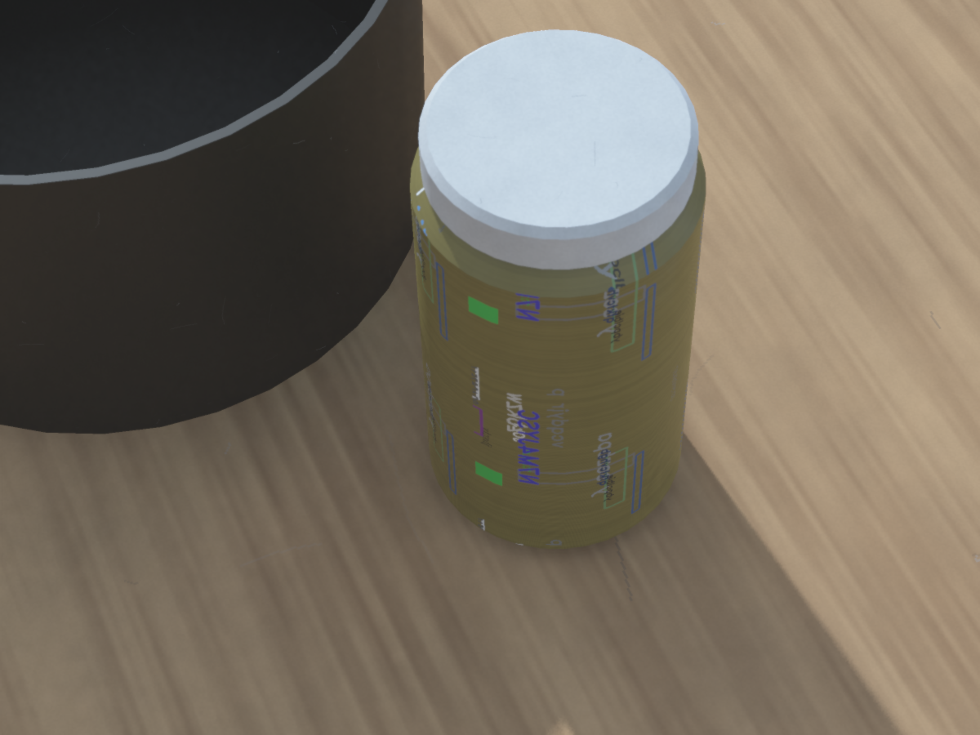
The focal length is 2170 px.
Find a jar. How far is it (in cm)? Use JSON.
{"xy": [557, 282], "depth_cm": 50.7}
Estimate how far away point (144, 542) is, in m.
0.61
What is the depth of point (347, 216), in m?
0.61
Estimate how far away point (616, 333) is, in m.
0.52
